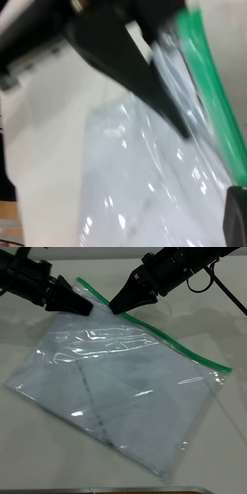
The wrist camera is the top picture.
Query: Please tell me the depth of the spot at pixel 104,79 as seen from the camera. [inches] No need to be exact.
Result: Approximately 13 inches.
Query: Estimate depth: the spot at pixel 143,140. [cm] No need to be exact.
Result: Close to 27 centimetres.
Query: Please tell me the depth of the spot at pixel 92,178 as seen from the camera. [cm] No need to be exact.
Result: Depth: 31 centimetres.
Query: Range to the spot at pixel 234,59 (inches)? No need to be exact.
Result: Its depth is about 9 inches.
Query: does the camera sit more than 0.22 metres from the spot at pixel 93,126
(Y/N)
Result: Y
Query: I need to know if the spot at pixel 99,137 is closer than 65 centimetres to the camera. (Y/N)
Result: Y
